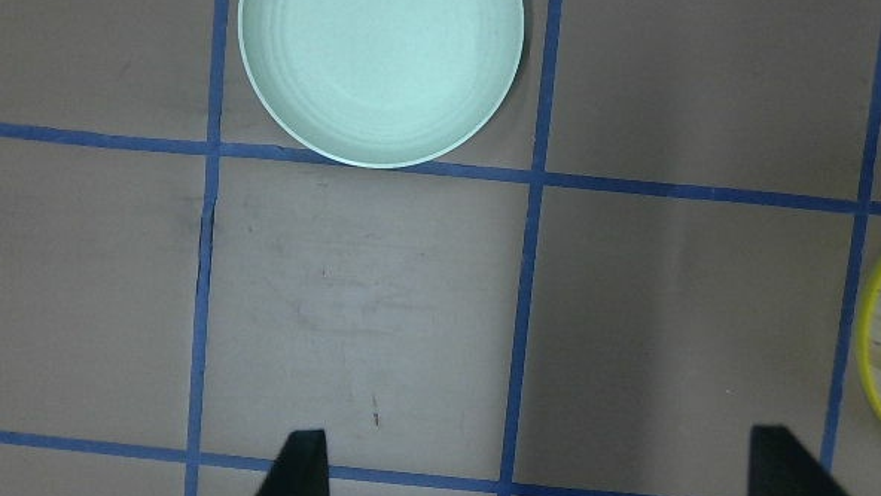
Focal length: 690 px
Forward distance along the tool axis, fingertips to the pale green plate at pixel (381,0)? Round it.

The pale green plate at pixel (381,0) is 36 cm ahead.

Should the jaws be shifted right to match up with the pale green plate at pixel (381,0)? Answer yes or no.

No

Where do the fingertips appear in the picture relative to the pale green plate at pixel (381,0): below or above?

In the picture, the fingertips are below the pale green plate at pixel (381,0).

